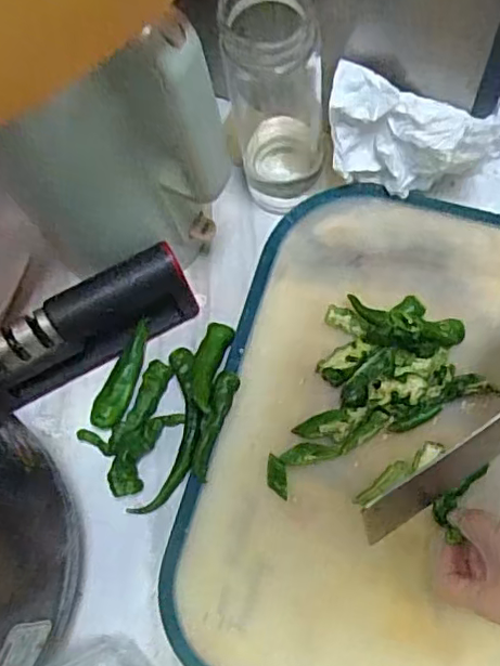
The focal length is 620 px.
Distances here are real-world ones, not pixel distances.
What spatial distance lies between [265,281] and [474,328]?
0.600ft

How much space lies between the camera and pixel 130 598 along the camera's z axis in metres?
0.483

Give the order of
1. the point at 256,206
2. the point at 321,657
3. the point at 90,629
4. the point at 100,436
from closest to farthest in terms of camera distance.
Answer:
the point at 321,657, the point at 90,629, the point at 100,436, the point at 256,206

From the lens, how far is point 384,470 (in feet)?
1.531

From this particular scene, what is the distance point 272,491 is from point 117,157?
0.846ft

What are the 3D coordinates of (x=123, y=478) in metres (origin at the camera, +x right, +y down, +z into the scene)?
(-0.100, 0.116, 0.494)

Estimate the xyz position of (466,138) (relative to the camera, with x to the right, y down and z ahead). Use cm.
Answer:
(16.9, -14.8, 49.9)

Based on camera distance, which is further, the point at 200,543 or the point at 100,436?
the point at 100,436

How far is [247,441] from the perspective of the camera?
48.8 centimetres

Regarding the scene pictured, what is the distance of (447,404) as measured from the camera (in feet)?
1.579

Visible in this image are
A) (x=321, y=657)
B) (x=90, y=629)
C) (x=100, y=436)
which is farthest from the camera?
(x=100, y=436)

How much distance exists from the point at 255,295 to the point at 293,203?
0.311 ft

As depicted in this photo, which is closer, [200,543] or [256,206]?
[200,543]

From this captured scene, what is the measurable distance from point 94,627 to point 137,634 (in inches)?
1.32

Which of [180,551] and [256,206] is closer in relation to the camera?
[180,551]

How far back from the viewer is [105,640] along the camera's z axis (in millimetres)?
468

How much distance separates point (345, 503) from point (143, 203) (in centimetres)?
27.4

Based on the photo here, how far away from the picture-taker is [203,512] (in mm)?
477

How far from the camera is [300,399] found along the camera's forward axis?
499mm

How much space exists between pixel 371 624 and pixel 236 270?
327mm

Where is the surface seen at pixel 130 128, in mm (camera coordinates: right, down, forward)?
(-71, -123, 428)

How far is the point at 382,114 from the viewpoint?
51.8cm

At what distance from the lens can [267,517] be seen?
0.469 m
